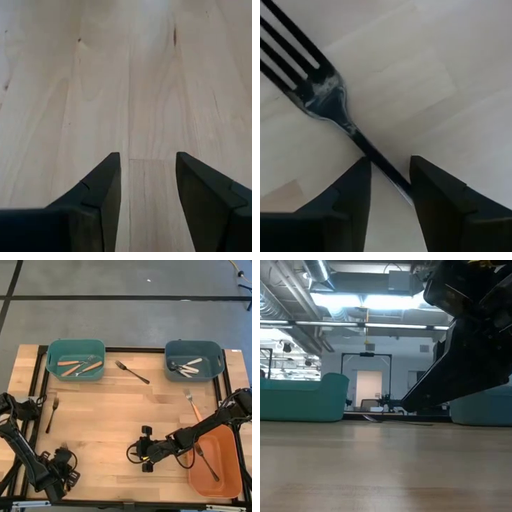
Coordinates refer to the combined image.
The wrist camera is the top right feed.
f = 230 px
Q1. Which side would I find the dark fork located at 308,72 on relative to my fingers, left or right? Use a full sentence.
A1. In the photo, the dark fork located at 308,72 is found to the left of the gripper.

